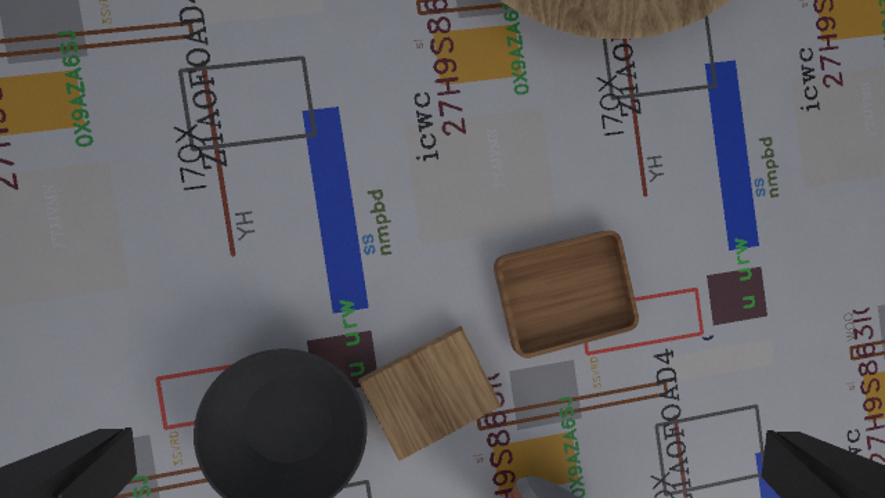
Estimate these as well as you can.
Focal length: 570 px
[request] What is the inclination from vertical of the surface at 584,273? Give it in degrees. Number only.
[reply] 90
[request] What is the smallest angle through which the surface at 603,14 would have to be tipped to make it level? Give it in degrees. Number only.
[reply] 21
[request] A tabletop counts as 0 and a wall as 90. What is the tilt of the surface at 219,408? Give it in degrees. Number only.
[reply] 50
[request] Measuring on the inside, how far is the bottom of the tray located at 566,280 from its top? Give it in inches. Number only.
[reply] 0.3
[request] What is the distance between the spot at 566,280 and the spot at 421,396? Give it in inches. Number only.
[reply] 4.5
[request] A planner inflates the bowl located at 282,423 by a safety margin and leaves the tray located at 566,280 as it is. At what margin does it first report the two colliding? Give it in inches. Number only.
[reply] 3.8
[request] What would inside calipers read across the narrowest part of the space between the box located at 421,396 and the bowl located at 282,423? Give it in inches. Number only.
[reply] 0.3
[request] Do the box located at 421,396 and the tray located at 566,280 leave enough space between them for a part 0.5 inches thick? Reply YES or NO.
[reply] YES
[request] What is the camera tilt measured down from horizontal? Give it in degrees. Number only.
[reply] 83
